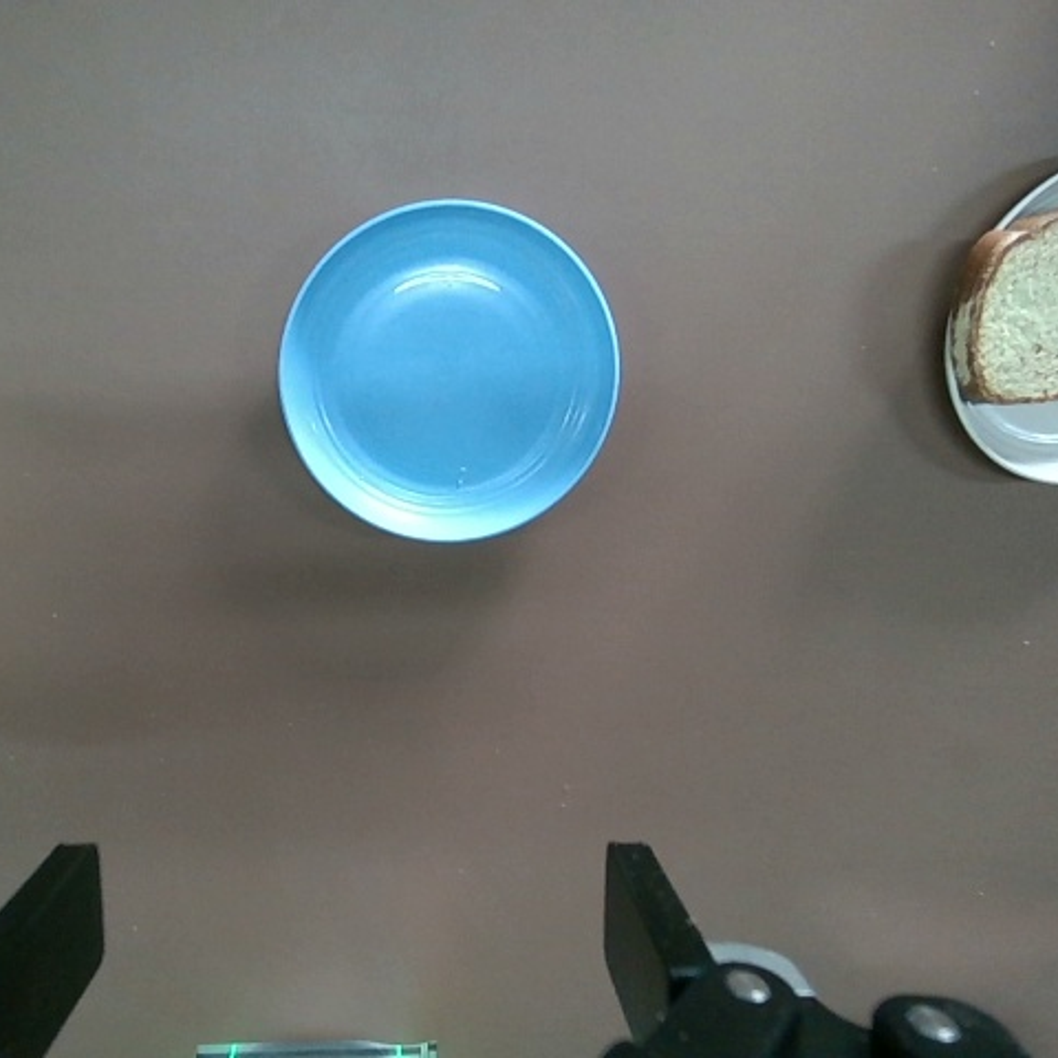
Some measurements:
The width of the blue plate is 0.196 m.
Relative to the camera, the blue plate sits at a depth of 0.510 m.
